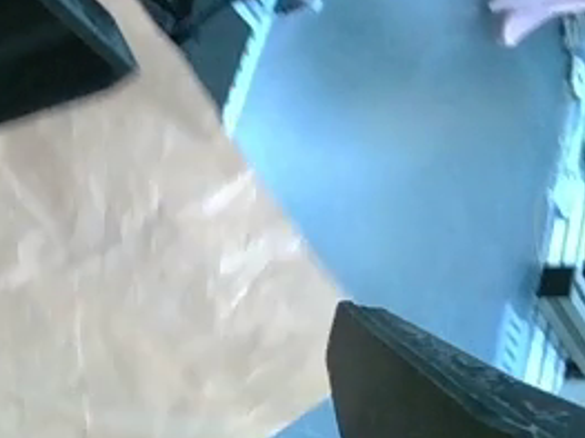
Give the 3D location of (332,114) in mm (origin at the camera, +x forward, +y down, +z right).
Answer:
(568, -60, 20)

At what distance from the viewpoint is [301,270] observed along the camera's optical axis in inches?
19.35

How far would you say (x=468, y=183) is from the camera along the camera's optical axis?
71.2cm

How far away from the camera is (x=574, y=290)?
31.18 inches

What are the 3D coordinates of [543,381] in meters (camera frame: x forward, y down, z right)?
(0.806, 0.126, 0.188)

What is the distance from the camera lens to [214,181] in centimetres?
44.1

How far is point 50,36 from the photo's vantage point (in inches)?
8.00

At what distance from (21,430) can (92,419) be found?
0.04m

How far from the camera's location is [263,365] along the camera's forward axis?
0.45 metres

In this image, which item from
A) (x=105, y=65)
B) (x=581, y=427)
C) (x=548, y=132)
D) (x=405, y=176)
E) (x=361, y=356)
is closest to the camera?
(x=581, y=427)

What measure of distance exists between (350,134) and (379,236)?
0.07 m

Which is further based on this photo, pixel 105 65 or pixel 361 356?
pixel 105 65

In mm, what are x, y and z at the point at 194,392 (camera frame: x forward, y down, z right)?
(419, 76, -44)

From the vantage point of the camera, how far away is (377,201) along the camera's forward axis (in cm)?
60.5

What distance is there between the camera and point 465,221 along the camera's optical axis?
708mm

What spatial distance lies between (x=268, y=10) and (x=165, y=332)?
0.651ft

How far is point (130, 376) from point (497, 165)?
0.43m

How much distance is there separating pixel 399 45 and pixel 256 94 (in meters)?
0.17

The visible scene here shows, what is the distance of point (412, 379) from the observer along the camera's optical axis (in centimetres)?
12.1

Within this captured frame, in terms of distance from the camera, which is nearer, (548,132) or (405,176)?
(405,176)

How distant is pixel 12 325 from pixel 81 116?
91 millimetres

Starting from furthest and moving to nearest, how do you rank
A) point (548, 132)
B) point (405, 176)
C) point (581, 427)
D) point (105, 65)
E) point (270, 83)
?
point (548, 132) > point (405, 176) > point (270, 83) > point (105, 65) > point (581, 427)
